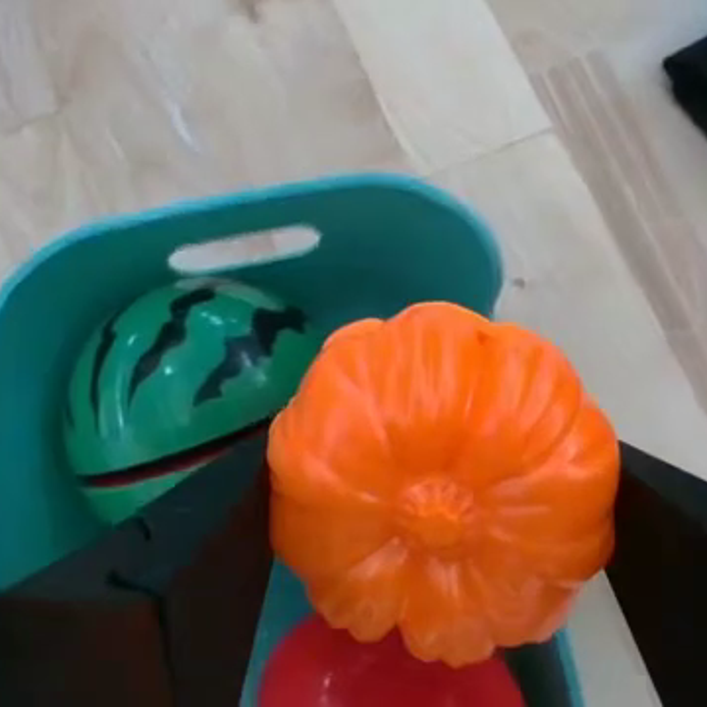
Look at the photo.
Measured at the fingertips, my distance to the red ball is 4.1 centimeters.
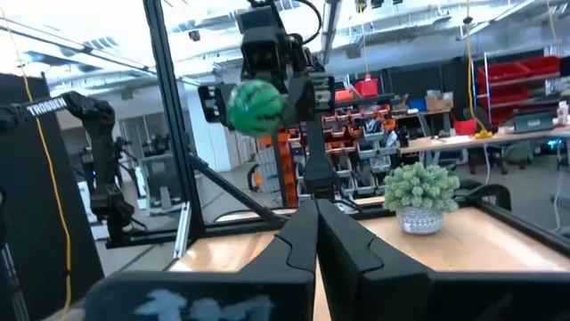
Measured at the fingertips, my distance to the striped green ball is 21.5 centimeters.
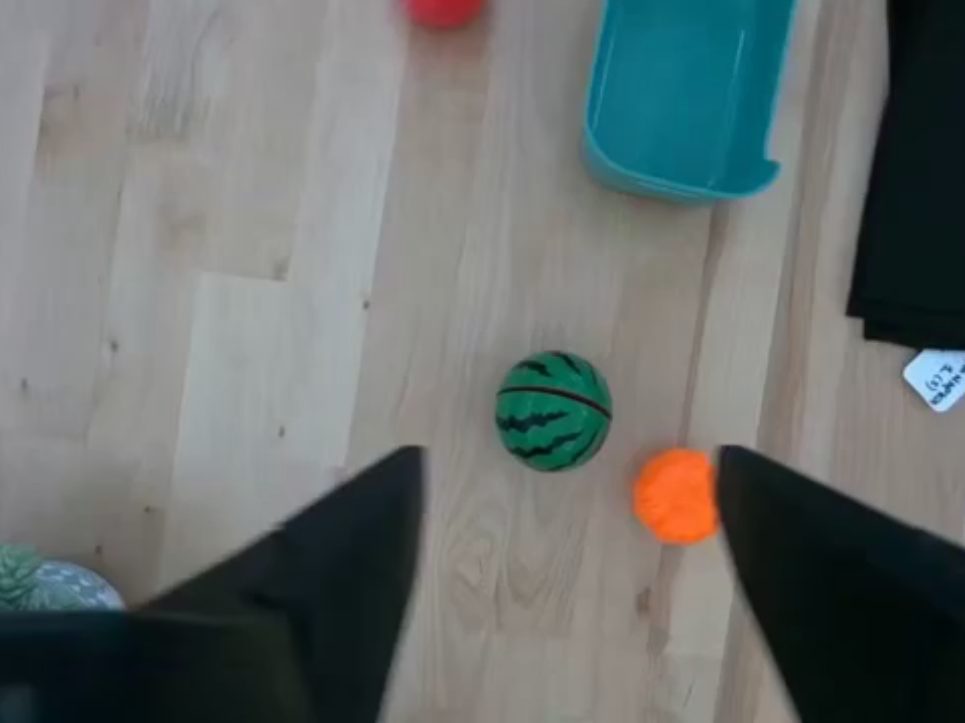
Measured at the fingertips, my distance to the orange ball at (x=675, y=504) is 24.7 centimeters.
